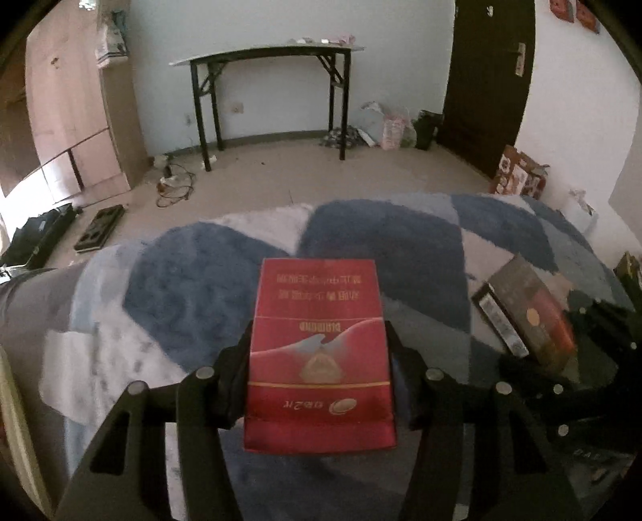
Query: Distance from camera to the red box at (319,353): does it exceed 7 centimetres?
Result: Yes.
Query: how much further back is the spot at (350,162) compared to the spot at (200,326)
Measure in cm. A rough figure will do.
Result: 140
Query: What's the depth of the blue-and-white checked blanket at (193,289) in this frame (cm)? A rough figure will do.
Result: 15
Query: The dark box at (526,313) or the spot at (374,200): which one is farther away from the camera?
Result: spot at (374,200)
